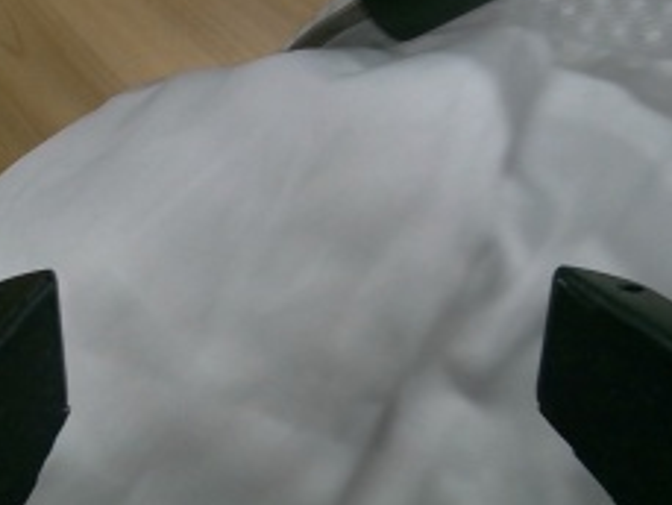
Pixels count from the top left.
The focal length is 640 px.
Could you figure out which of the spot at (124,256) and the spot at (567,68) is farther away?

the spot at (567,68)

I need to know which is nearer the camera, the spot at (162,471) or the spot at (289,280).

the spot at (162,471)

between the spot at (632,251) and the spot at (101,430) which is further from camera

the spot at (632,251)

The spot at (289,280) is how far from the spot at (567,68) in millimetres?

approx. 124mm

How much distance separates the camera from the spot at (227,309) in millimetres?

approx. 187mm

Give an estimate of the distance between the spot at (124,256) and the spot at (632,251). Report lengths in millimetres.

approx. 151mm

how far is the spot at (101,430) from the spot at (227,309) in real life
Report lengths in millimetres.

approx. 49mm

